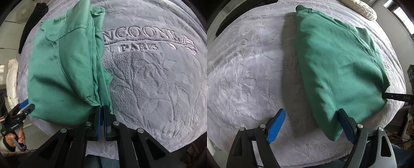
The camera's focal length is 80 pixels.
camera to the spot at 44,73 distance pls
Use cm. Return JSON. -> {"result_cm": 11.2}
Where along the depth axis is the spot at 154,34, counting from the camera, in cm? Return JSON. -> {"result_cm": 8.8}
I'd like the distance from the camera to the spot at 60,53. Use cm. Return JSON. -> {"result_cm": 10.0}
